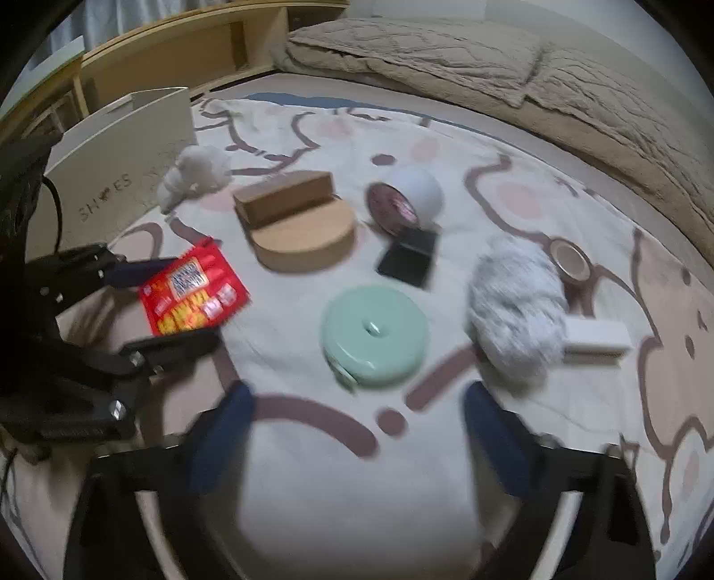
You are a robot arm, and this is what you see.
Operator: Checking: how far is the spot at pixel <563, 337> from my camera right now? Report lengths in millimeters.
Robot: 97 mm
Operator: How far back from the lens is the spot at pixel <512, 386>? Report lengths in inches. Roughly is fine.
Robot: 5 in
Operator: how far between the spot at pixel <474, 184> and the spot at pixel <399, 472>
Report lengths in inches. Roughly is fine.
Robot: 9 in
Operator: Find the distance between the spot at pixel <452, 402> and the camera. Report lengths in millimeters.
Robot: 112 mm
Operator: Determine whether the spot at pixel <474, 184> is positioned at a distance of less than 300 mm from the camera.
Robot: Yes
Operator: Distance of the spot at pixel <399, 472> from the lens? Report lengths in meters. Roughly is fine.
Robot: 0.09 m
